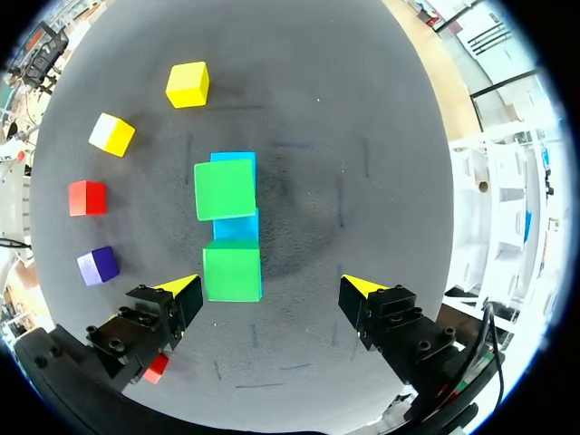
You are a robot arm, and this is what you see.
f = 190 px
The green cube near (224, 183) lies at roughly 3.6 in from the camera.
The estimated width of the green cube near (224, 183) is 1.2 in.
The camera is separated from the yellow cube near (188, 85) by 4.5 in.
